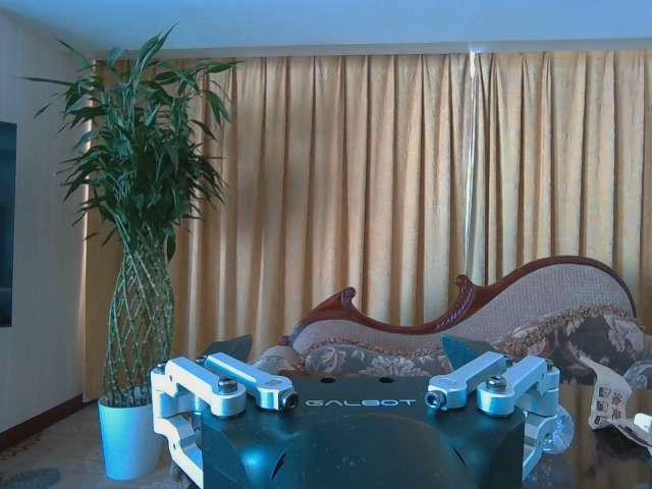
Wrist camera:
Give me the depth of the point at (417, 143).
~2.520 m
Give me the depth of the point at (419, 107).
~2.525 m
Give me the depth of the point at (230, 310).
~2.602 m
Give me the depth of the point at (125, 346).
~1.912 m
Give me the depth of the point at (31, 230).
~2.244 m
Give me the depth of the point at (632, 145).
~2.431 m
